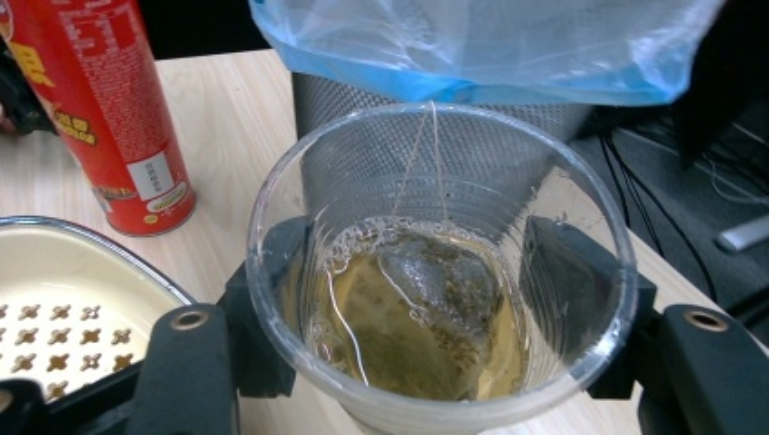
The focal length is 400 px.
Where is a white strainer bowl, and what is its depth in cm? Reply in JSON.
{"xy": [62, 299], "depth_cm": 16.4}
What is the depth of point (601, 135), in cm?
165.7
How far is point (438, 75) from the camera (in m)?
0.153
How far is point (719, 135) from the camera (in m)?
1.301
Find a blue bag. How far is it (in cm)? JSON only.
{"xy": [472, 42], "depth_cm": 14.9}
